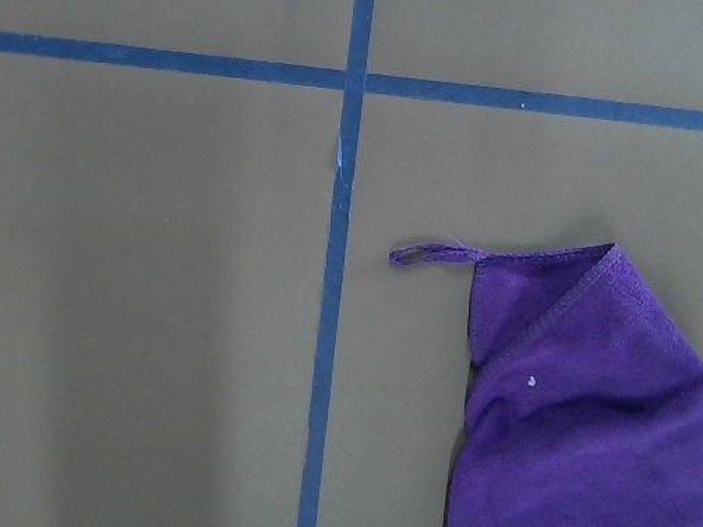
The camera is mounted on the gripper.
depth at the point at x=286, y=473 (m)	0.350
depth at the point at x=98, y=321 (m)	0.335
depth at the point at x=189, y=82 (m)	0.323
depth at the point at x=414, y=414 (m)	0.352
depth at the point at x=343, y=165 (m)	0.332
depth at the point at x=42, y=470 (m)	0.342
